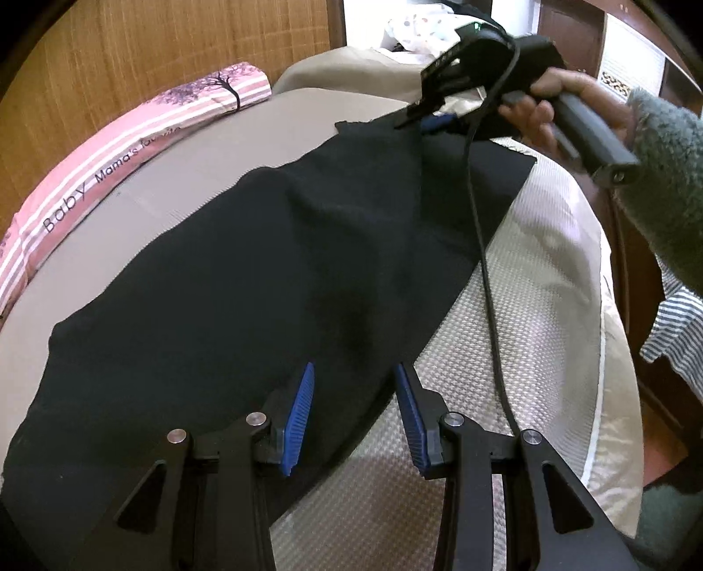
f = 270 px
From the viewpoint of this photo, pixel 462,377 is 129 mm away.
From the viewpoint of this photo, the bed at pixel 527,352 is 134 mm away.
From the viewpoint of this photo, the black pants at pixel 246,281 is 161 mm away.
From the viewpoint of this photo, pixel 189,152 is 307 mm away.
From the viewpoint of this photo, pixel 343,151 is 248 mm away.
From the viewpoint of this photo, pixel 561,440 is 103 mm away.
